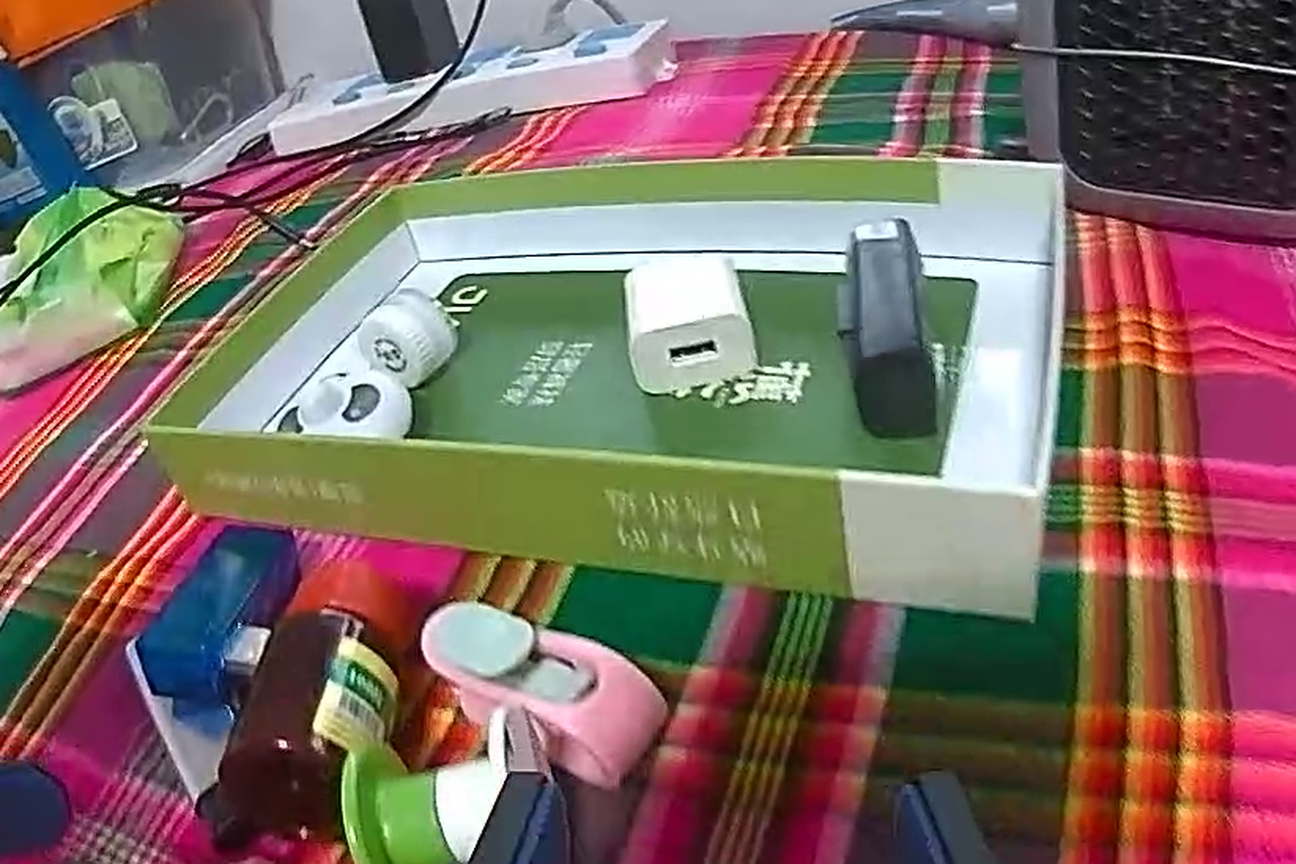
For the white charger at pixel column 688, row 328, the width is 3.2 cm.
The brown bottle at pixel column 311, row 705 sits 16.4 cm from the camera.
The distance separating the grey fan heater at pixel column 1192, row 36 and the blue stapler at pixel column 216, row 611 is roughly 31.2 cm.
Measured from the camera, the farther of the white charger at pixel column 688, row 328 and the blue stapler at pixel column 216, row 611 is the white charger.
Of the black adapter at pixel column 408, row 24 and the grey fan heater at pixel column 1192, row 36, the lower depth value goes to the grey fan heater.
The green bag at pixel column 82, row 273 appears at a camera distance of 36.1 cm.
